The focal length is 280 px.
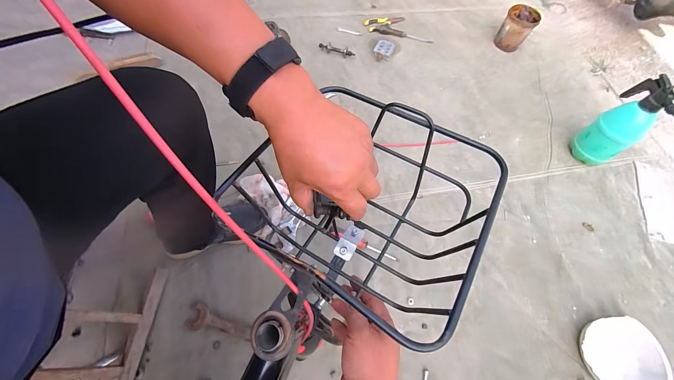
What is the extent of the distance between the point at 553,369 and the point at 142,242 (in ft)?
3.415

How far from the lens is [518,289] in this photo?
2.511 feet

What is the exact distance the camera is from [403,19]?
1.235 metres

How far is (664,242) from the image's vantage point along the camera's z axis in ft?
2.795

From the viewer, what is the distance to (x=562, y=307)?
0.745 meters

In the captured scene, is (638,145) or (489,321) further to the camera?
(638,145)

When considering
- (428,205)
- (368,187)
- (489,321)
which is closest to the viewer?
(368,187)

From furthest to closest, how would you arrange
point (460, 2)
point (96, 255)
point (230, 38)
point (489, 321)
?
point (460, 2) → point (489, 321) → point (96, 255) → point (230, 38)

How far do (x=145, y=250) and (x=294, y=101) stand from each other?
66.0 centimetres

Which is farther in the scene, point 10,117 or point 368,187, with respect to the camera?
point 10,117

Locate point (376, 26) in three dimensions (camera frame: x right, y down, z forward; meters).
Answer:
(0.165, -0.684, 1.193)

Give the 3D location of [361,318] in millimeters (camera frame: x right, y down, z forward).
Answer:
(29, 154, 340)

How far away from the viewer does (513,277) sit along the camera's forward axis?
2.553ft

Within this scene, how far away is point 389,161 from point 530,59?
80.3 centimetres

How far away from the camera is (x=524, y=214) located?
86.1cm

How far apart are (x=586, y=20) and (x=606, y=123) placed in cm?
85.5

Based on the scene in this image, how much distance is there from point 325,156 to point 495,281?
28.78 inches

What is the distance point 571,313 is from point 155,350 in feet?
3.335

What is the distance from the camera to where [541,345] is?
70.6 cm

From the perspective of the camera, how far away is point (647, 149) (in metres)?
1.007

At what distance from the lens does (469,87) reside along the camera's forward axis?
108.3 centimetres

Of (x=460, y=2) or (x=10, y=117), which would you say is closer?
(x=10, y=117)

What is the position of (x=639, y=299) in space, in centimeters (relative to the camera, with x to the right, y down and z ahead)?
(82.8, 29.9, 77.8)
